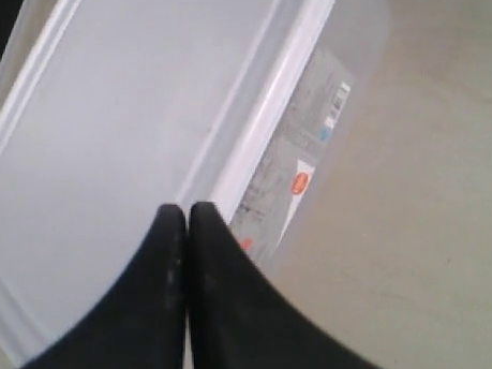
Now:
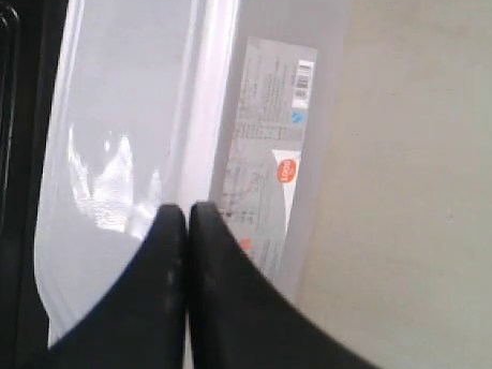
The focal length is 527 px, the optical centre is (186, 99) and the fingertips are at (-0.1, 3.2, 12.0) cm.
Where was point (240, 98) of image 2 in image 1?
[295, 98]
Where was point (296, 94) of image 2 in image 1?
[330, 113]
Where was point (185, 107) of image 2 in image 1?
[246, 91]
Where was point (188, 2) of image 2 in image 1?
out of view
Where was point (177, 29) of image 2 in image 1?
[249, 15]
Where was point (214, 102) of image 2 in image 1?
[282, 96]
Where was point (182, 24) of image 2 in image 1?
[257, 13]
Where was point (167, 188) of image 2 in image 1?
[200, 167]
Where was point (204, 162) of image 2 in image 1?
[255, 149]
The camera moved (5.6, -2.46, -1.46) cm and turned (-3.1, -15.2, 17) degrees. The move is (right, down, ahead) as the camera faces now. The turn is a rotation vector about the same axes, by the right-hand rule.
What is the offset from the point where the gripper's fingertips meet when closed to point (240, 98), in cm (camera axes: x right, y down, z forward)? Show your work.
Same point in image 1: (295, 98)
Lens distortion: small
With the camera's turn undone = (295, 98) rotated by (3.1, 15.2, -17) degrees = (441, 11)
Disparity in x = 441 − 240 = 201 px
Pixels from centre = 441 − 186 = 255 px
Depth = (focal length × move right − pixels from centre × move ahead) / disparity = (527 × 5.6 − 255 × (-1.46)) / 201 = (2951.2 − (-372.3)) / 201 = 3323.5 / 201 = 16.5 cm
Right of the camera = (x − centre x) × depth / focal length = (240 − 186) × 16.5 / 527 = 1.7 cm
Down from the camera = (y − centre y) × depth / focal length = (98 − 99) × 16.5 / 527 = 0.0 cm
From the fingertips = (right, down, depth) − fingertips = (1.7, 0.0, 16.5) − (-0.1, 3.2, 12.0) = (1.8, -3.2, 4.5) cm
Would the fingertips close on that exact spot? no
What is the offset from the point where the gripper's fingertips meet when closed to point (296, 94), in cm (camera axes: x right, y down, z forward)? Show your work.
Same point in image 1: (330, 113)
Lens distortion: small
With the camera's turn undone = (330, 113) rotated by (3.1, 15.2, -17) degrees = (488, 14)
Disparity in x = 488 − 296 = 192 px
Pixels from centre = 488 − 186 = 302 px
Depth = (focal length × move right − pixels from centre × move ahead) / disparity = (527 × 5.6 − 302 × (-1.46)) / 192 = (2951.2 − (-440.92)) / 192 = 3392.12 / 192 = 17.7 cm
Right of the camera = (x − centre x) × depth / focal length = (296 − 186) × 17.7 / 527 = 3.7 cm
Down from the camera = (y − centre y) × depth / focal length = (94 − 99) × 17.7 / 527 = -0.2 cm
From the fingertips = (right, down, depth) − fingertips = (3.7, -0.2, 17.7) − (-0.1, 3.2, 12.0) = (3.8, -3.4, 5.7) cm
Would the fingertips close on that exact spot? no
